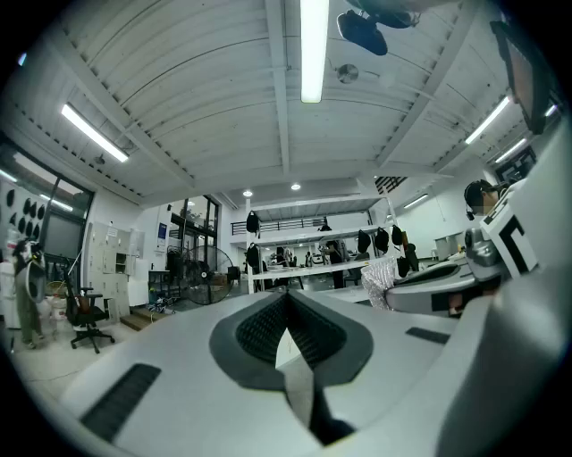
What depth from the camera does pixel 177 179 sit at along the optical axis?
203.6 centimetres

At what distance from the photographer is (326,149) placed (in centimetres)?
206.4

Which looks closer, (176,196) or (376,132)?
(376,132)

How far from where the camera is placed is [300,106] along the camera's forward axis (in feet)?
4.312

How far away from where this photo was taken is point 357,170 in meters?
2.343

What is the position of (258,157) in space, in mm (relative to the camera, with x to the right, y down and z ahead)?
(-445, -1160, 2137)

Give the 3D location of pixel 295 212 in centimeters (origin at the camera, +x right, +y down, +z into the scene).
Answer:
(16.0, -18.8, 202.2)

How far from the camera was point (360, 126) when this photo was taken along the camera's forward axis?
1.575 m

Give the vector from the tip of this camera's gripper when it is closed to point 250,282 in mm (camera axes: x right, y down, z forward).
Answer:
(-395, 599, 1324)

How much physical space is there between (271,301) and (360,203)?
6.701 feet

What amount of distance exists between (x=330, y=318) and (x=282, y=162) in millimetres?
2335

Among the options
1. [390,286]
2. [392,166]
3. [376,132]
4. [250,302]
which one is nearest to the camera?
[250,302]

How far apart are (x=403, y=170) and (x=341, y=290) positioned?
289.9 centimetres

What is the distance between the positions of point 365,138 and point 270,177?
70.20 inches

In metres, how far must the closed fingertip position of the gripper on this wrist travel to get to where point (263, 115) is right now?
1.936

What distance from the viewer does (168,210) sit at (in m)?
3.518

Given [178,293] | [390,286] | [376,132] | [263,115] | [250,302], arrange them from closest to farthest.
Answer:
[250,302] < [390,286] < [263,115] < [376,132] < [178,293]

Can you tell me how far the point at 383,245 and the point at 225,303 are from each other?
5.993 ft

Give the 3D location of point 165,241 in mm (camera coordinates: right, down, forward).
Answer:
(-3613, 496, 3289)

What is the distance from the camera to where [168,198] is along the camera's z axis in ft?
7.976

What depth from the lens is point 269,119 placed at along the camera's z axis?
4.787 ft

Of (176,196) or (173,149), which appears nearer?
(173,149)

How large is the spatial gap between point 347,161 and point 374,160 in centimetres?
64.3

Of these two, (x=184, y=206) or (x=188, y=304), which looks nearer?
(x=188, y=304)

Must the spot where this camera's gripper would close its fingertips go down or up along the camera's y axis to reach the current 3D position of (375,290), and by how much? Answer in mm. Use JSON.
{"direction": "down", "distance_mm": 28}

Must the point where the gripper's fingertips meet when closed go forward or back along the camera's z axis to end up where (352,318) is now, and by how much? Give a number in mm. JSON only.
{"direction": "back", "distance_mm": 53}

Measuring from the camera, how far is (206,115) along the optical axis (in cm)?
123.6
